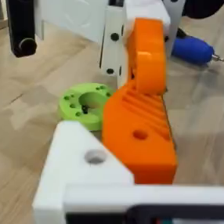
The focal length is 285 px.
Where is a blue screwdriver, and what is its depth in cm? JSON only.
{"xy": [193, 48], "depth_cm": 53.3}
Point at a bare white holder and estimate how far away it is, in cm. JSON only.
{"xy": [80, 169], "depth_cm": 12.6}
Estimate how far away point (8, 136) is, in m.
0.36
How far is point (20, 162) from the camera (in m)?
0.33
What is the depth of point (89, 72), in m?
0.49
